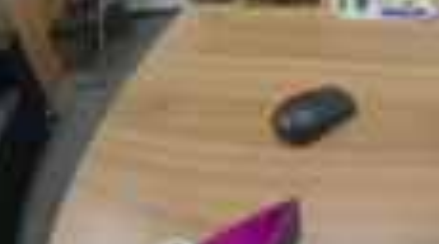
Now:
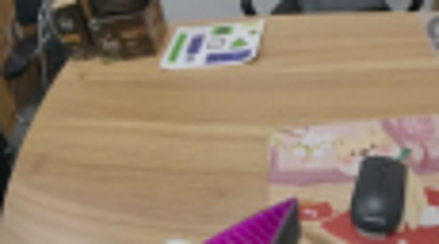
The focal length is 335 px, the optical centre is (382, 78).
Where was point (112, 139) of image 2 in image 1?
[290, 76]
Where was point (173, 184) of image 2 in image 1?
[392, 118]
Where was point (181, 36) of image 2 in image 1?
out of view
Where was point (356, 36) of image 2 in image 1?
out of view
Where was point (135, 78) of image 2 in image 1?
[300, 22]
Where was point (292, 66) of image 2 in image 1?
out of view
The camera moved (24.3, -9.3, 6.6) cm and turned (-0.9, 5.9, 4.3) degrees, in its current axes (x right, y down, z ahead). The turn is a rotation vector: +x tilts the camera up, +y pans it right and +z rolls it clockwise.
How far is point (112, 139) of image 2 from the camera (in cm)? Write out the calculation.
In image 1: (290, 76)
Lens distortion: too large to triangulate
Estimated depth ≈ 38.4 cm
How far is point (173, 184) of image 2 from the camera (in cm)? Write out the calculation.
In image 1: (392, 118)
Lens distortion: too large to triangulate
Estimated depth ≈ 35.5 cm
